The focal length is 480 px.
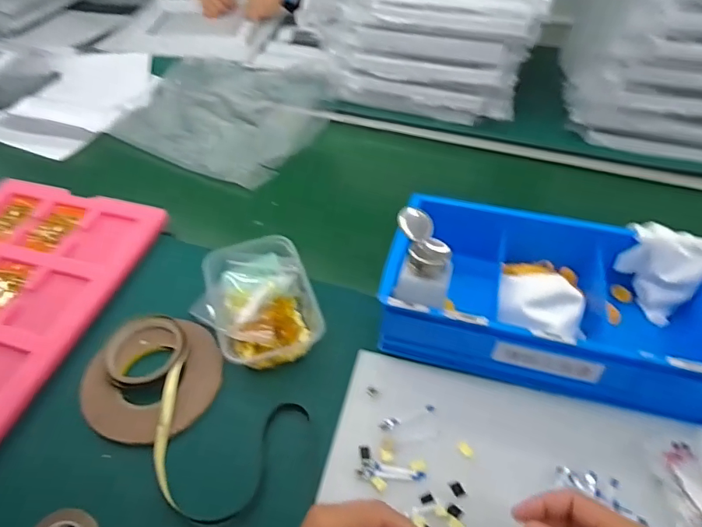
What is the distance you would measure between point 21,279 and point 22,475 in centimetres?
27.1

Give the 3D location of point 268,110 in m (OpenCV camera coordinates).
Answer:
(-0.149, -0.274, 0.872)

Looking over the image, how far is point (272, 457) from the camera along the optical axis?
466 millimetres

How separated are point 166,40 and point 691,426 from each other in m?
1.228

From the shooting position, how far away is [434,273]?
0.480m

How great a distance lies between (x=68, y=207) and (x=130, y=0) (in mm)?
904

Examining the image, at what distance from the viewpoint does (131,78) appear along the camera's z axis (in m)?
1.134

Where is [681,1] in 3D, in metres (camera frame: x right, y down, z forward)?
(0.448, -0.354, 0.694)

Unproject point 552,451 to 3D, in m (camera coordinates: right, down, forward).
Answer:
(0.193, 0.181, 0.459)

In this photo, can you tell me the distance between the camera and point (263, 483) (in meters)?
0.450

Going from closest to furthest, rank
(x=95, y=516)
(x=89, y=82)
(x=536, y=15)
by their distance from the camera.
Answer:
(x=95, y=516), (x=536, y=15), (x=89, y=82)

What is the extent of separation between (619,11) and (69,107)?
3.417ft

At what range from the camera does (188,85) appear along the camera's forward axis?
0.925 metres

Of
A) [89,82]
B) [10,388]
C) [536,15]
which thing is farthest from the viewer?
[89,82]

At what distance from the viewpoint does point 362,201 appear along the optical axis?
3.199 ft

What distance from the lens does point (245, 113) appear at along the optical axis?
87.6 cm

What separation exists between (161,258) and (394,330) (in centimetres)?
36.3

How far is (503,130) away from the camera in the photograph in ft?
2.914

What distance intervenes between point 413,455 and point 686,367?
10.00 inches

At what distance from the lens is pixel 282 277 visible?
0.600 metres

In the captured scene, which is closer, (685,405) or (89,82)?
(685,405)

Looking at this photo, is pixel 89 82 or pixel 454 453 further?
pixel 89 82

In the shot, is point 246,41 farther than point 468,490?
Yes
